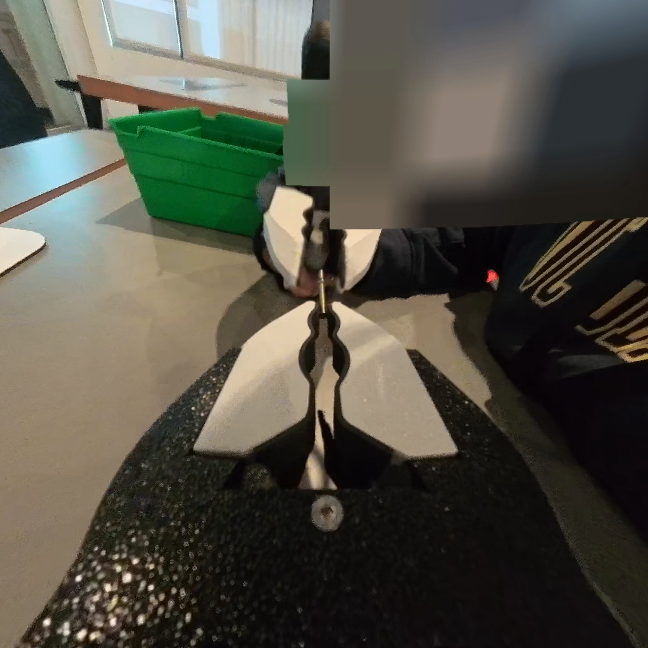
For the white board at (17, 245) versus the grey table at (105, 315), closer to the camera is the grey table.
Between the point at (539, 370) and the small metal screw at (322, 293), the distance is 18.0 centimeters.
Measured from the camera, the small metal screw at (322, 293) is 14.2 centimeters away.
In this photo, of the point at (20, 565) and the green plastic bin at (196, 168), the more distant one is the green plastic bin at (196, 168).
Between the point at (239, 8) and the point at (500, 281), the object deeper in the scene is the point at (239, 8).
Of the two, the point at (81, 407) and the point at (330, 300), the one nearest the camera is the point at (81, 407).
